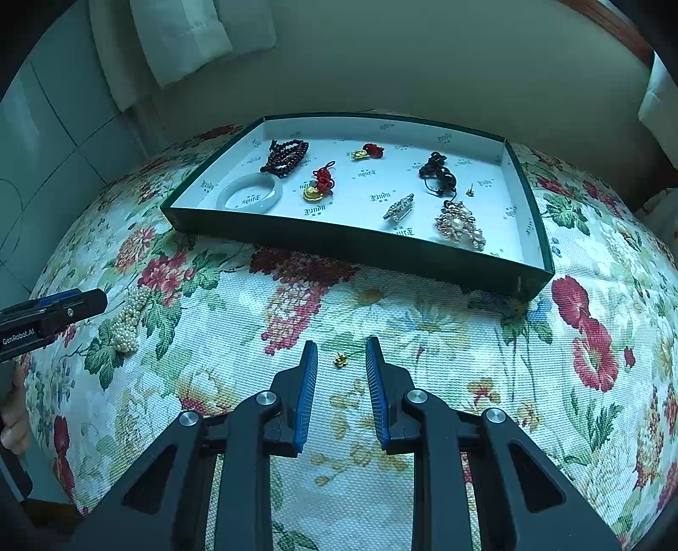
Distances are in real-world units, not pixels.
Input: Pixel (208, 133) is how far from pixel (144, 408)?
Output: Measured in 3D, the distance from pixel (144, 408) to pixel (208, 133) is 0.559 m.
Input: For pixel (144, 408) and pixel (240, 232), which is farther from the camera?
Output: Of pixel (144, 408) and pixel (240, 232), the one farther from the camera is pixel (240, 232).
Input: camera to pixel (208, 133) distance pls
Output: Along the camera's viewing axis, pixel (208, 133) is 0.455 m out.
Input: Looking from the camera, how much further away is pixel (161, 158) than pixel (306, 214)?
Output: In this image, pixel (161, 158) is behind pixel (306, 214) by roughly 0.204 m.
